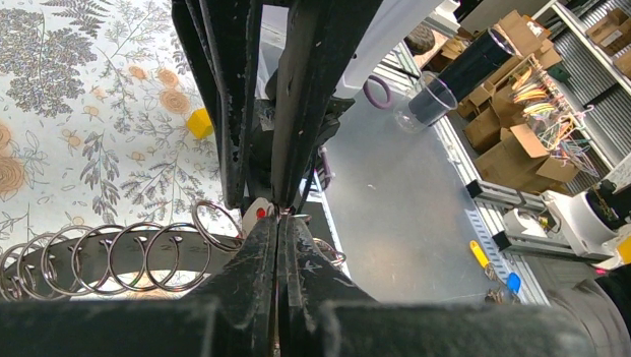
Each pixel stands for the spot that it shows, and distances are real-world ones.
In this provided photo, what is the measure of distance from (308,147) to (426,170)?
695 millimetres

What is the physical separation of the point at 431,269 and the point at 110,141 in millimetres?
455

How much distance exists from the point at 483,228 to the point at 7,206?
0.720 metres

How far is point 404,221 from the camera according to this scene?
66.5 cm

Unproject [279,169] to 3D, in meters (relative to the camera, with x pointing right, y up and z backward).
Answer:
(-0.012, 0.003, -0.140)

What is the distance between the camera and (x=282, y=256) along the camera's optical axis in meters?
0.104

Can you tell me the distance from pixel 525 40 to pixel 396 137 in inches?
129.06

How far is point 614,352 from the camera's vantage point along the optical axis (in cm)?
84.1

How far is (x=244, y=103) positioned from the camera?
122mm

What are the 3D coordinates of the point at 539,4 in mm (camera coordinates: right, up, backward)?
(2006, 1564, -3998)

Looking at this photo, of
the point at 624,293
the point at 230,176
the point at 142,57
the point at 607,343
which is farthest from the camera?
the point at 624,293

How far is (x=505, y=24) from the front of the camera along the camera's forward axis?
3715 mm

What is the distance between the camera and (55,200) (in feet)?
1.196

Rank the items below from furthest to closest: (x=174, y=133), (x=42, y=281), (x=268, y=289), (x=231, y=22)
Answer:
(x=174, y=133), (x=42, y=281), (x=231, y=22), (x=268, y=289)

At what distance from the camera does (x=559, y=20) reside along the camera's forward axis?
398.7cm

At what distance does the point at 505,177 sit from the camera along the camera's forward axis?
2.868m

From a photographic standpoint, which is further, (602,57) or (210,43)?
(602,57)

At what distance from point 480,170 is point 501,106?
0.521 m

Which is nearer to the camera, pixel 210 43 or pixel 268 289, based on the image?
pixel 268 289

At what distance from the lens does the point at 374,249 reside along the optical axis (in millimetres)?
583

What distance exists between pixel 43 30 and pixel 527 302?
0.802 meters

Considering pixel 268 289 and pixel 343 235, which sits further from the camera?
pixel 343 235

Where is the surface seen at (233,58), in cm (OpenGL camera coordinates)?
(-2.2, 3.2, -11.4)
